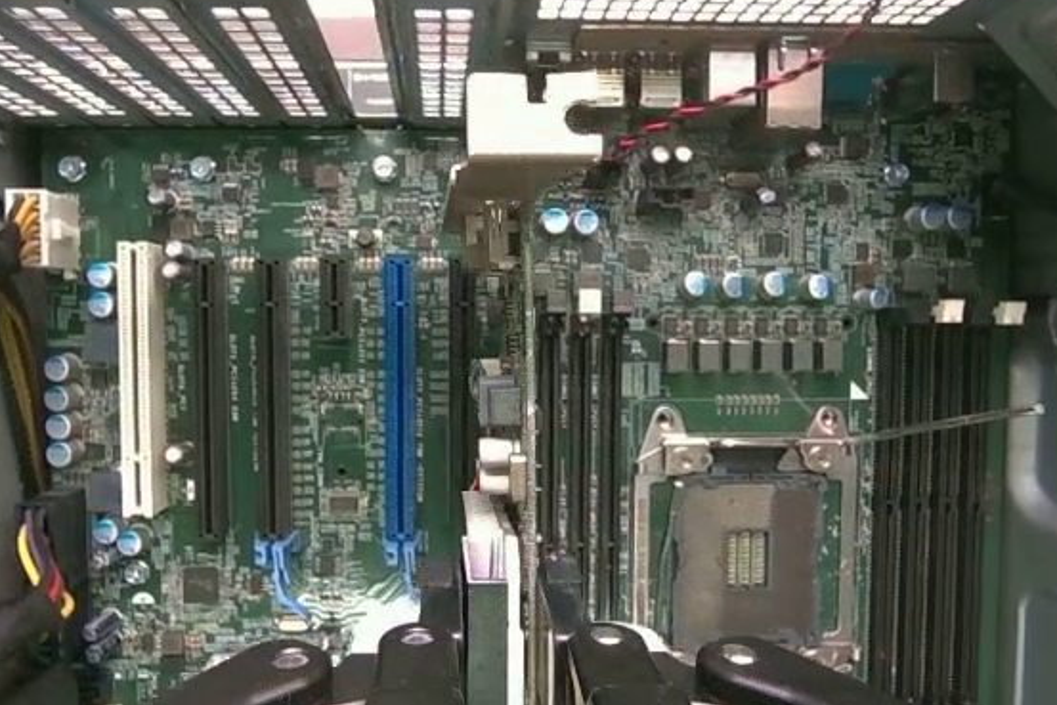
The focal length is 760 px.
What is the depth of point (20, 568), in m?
0.24
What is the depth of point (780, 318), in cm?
25.1
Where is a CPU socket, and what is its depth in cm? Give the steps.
Location: (746, 539)
Edge pixels: (635, 534), (854, 537)
Size in the image = √((854 − 635)² + (537 − 534)²) = 219 px
Physical size ≈ 7.6 cm
Depth = focal length × physical size ÷ size in the image = 760 × 7.6 ÷ 219 = 26.4 cm
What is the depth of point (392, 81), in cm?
19.9
